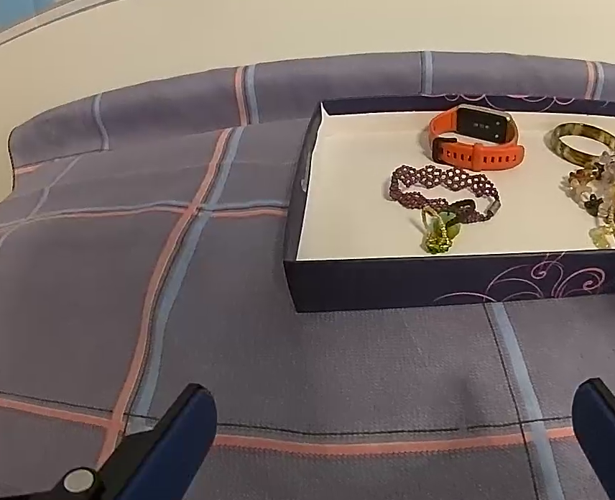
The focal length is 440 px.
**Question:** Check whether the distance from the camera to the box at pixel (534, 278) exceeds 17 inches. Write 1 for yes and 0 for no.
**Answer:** 0

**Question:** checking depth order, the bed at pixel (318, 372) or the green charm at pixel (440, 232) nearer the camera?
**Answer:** The nearer one is the bed.

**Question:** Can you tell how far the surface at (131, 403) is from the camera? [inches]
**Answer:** The surface at (131, 403) sits about 7 inches away.

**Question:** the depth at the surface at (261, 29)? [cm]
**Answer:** That's 38 centimeters.

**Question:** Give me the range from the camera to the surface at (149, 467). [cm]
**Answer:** Roughly 8 centimeters.

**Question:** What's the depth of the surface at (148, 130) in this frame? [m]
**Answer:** It's 0.42 meters away.

